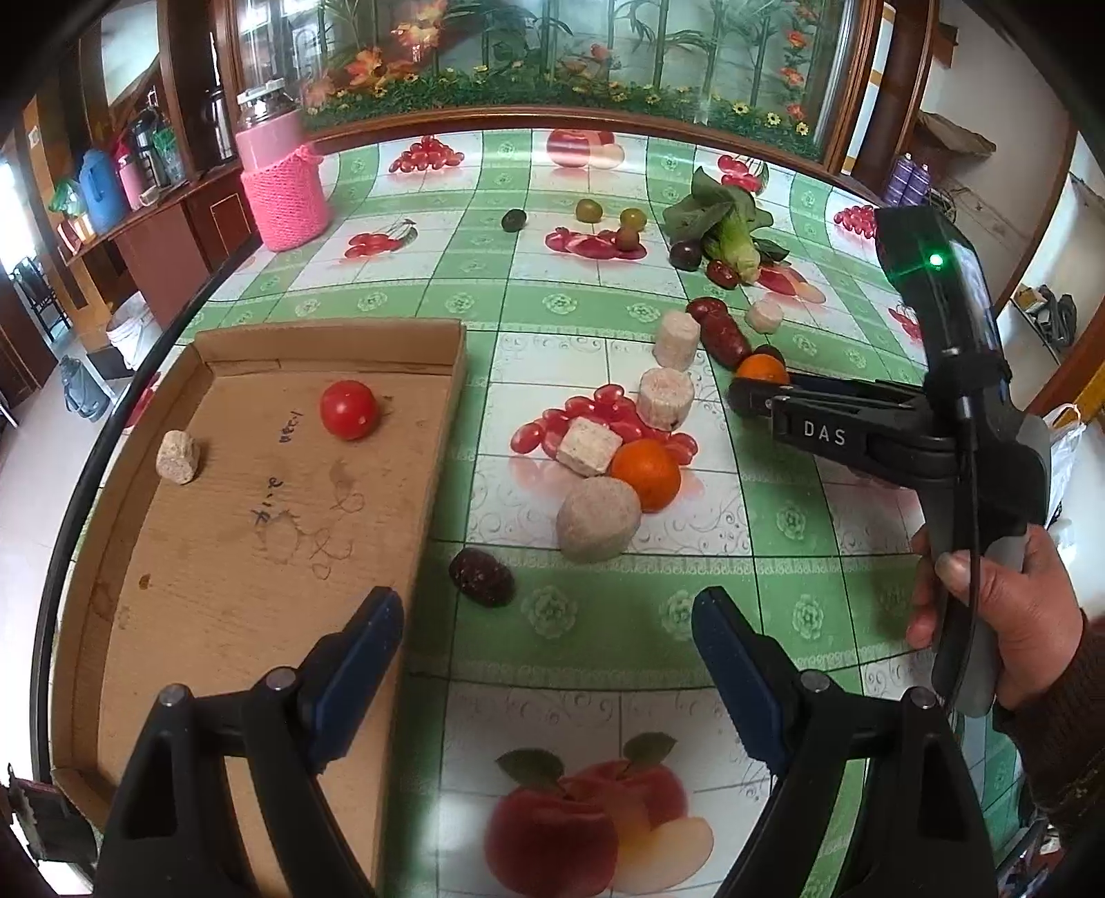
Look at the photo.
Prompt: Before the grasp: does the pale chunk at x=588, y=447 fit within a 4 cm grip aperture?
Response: yes

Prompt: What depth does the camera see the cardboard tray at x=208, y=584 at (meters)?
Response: 0.154 m

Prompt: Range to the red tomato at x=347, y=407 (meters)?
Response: 0.185 m

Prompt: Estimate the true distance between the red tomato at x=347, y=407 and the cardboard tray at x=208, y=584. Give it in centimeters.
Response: 11.5 cm

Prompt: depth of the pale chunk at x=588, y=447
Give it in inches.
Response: 7.2 in

